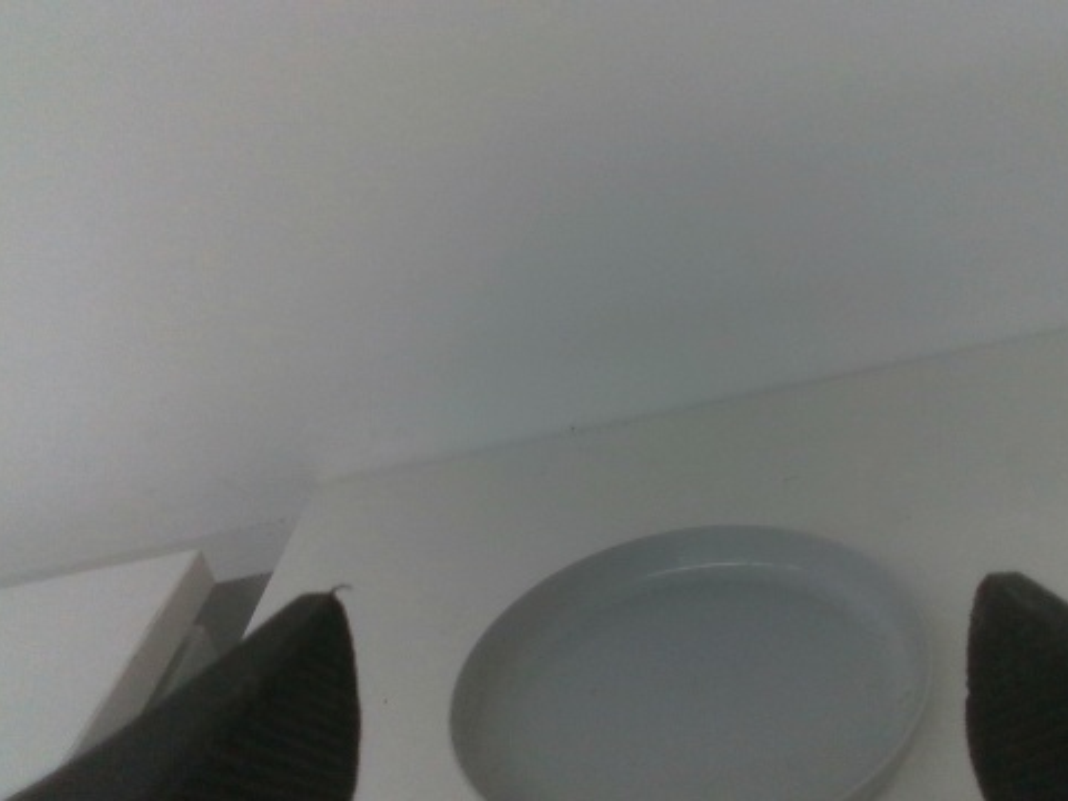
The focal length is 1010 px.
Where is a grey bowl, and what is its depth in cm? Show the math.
Location: (686, 690)
Edges: (466, 663), (928, 663)
Span in pixels = 928 - 466 = 462 px
Physical span ≈ 18.9 cm
Depth = focal length * physical span / span in pixels = 1010 * 18.9 / 462 = 41.3 cm
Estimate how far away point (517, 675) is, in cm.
43.4
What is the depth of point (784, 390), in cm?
65.1
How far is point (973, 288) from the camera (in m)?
0.64
